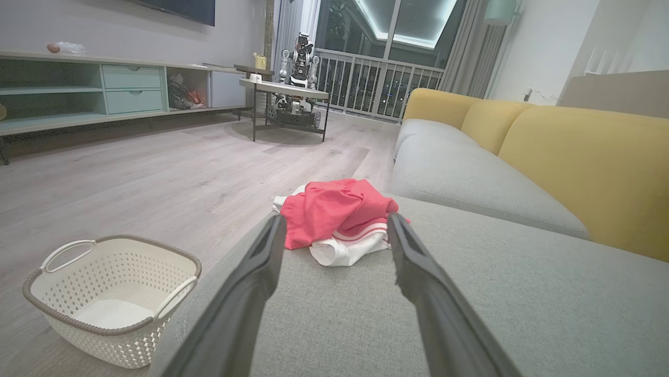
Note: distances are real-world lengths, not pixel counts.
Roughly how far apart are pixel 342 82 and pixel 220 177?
2700mm

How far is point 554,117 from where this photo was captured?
1.06 metres

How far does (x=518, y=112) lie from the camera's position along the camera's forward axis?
56.87 inches

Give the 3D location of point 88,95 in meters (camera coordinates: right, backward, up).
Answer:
(-1.416, -1.411, 0.498)

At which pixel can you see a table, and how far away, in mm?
(285, 89), 1940 mm

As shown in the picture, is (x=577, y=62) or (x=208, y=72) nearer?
(x=577, y=62)

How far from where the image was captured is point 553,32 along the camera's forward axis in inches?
68.49

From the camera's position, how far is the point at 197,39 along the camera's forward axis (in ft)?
7.27

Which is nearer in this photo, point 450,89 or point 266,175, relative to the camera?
point 266,175

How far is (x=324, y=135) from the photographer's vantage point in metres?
2.40

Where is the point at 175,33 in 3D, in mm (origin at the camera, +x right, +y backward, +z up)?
(-1272, -2008, 1190)

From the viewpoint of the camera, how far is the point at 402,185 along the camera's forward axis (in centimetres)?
84.5

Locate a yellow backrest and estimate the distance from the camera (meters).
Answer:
(575, 157), 0.861 meters

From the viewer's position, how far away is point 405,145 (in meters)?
1.41

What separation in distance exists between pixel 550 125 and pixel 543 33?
54.80 inches

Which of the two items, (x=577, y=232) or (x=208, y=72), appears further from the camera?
(x=208, y=72)

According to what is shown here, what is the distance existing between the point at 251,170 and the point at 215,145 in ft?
1.74

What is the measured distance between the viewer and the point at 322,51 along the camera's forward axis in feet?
11.36

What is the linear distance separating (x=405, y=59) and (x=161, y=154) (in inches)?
118.51
